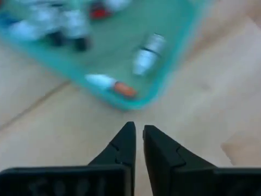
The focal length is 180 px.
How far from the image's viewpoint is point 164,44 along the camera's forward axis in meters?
0.206

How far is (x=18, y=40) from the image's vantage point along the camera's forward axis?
7.39 inches

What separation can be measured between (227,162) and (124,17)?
0.635 ft

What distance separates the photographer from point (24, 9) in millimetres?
200

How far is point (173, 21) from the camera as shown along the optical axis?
216mm

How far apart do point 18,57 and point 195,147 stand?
20.7 centimetres

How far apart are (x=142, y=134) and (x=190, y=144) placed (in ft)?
0.321

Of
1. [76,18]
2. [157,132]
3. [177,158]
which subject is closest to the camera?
[177,158]

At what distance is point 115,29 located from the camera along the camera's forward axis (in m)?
0.205

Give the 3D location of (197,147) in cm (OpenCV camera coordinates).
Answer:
(6.7, 5.0, 17.8)

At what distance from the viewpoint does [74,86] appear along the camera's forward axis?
0.182m

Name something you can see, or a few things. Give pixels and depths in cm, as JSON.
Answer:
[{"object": "teal tray", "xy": [146, 89], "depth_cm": 18.9}]

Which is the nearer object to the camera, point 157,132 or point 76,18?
point 157,132

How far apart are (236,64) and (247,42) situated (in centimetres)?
3.5

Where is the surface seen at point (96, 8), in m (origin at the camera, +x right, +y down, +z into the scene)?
(-0.039, -0.102, 0.200)

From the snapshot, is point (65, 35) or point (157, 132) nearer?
point (157, 132)

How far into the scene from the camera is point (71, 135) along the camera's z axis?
16.9 centimetres

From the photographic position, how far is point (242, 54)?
213 mm
